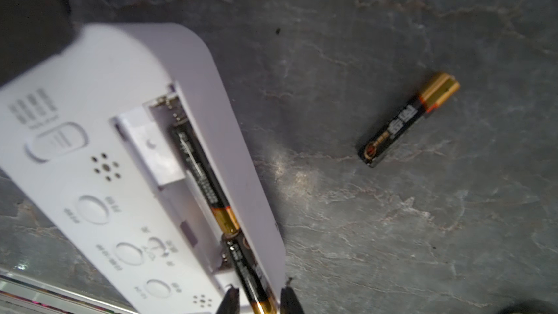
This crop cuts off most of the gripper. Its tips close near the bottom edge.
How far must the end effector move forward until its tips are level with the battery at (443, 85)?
3.0 cm
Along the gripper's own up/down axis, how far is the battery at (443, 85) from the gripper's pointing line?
up by 7.9 cm
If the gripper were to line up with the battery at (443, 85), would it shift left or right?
right
